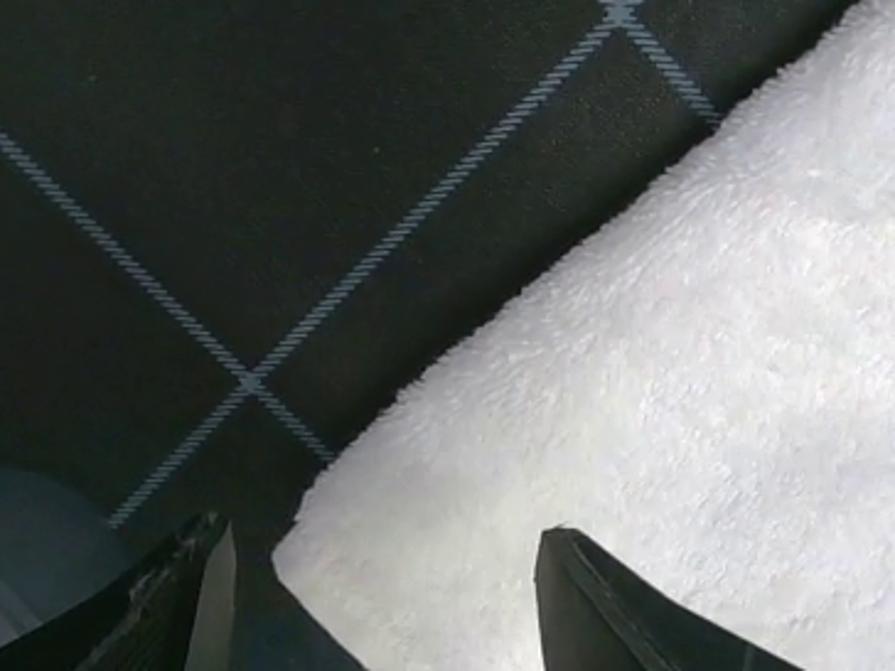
Is the separation between the towel at pixel (847, 315) and the tool tip below 0.2m?
Answer: Yes.
